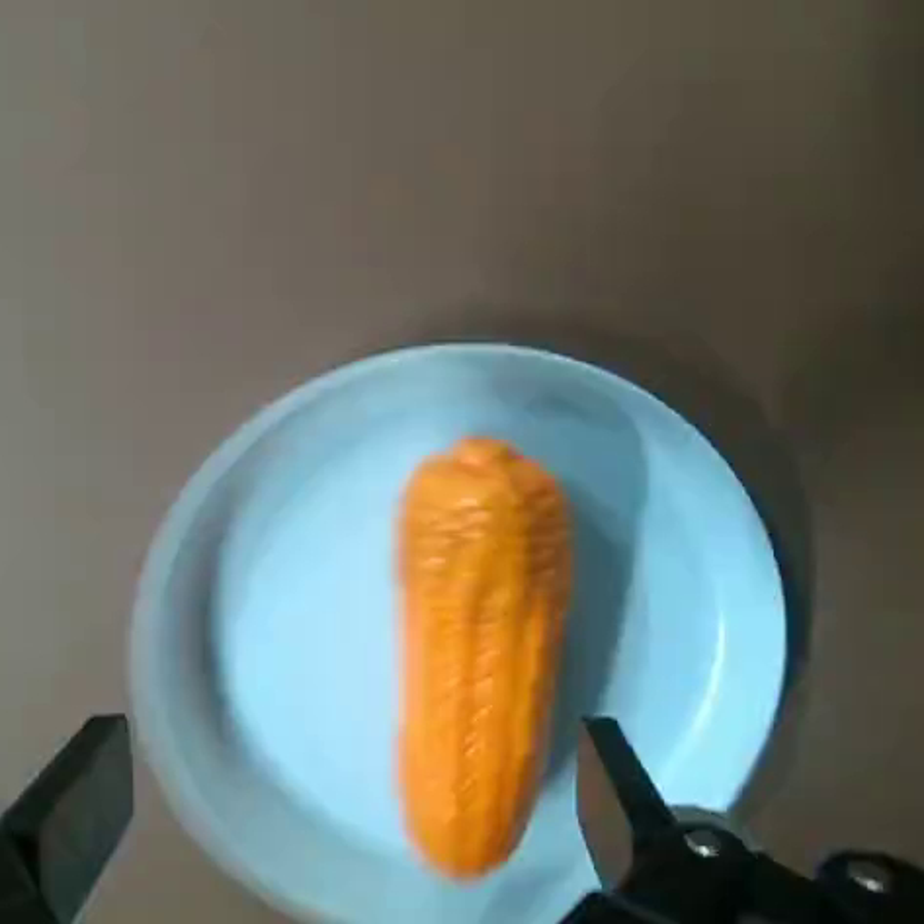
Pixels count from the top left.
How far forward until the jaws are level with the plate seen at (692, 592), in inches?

2.5in

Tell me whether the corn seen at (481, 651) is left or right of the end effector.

right

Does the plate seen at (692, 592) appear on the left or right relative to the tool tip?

right

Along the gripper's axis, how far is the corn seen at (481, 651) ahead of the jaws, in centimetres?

2.4cm

